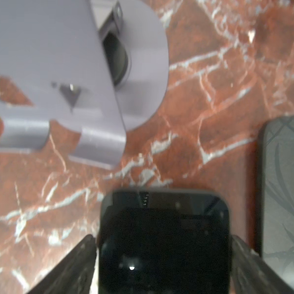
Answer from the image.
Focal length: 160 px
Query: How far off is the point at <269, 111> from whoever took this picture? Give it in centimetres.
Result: 9.4
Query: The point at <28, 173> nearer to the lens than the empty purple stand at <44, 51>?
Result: no
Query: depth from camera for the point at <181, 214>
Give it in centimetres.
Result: 8.7
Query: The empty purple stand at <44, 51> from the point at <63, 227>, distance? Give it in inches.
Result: 3.7
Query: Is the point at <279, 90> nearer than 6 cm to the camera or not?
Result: no
